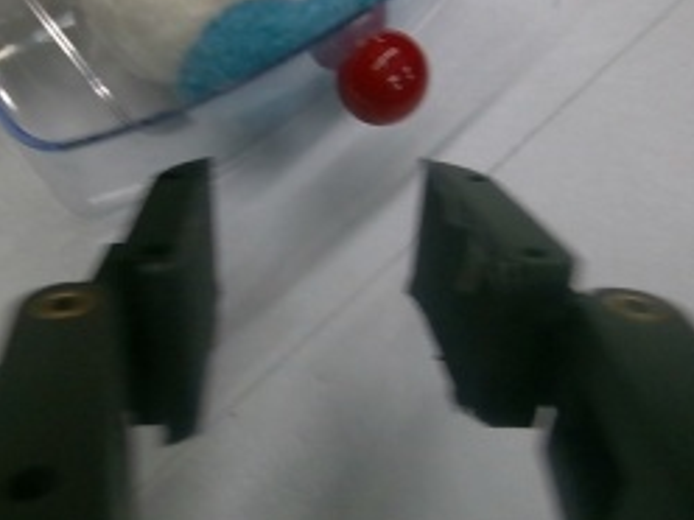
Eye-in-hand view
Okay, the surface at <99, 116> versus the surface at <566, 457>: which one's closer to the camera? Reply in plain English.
I'd say the surface at <566, 457>.
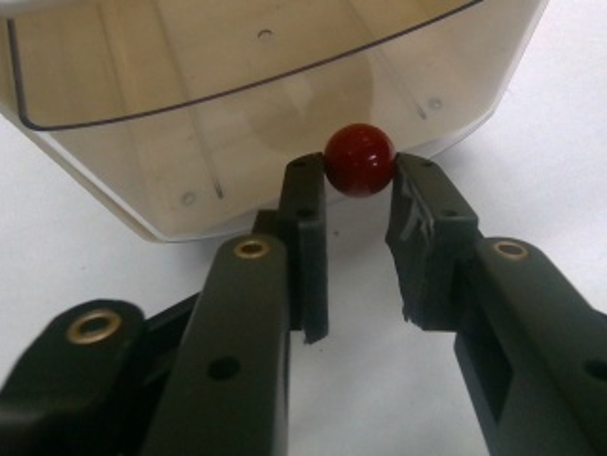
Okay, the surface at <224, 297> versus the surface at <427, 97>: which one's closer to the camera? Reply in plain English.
I'd say the surface at <224, 297>.
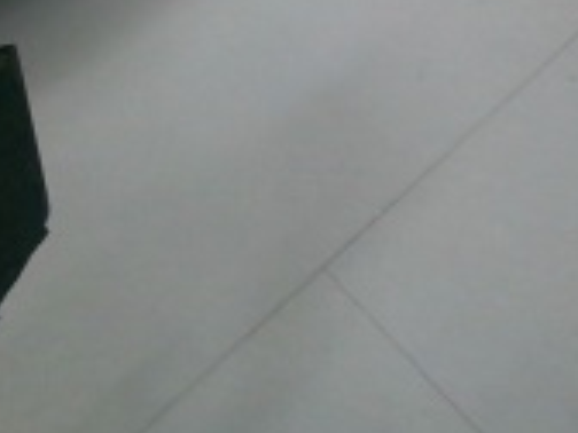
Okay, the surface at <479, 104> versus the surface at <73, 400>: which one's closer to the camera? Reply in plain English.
I'd say the surface at <73, 400>.
